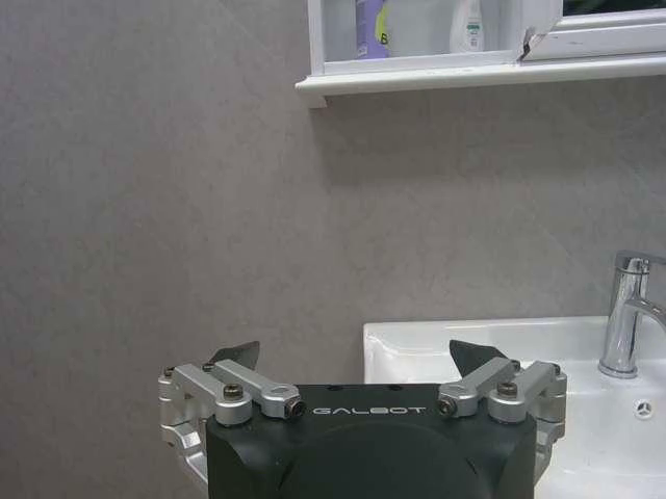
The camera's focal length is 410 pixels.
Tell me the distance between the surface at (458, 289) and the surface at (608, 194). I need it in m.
0.281 meters.
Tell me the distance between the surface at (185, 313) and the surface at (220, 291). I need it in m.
0.079 meters.
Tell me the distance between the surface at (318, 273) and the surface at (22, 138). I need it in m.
0.567 meters.
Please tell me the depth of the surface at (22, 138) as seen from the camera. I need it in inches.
27.9 inches.
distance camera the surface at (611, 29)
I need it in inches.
20.1 inches.
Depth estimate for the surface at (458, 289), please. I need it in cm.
69.8 centimeters.
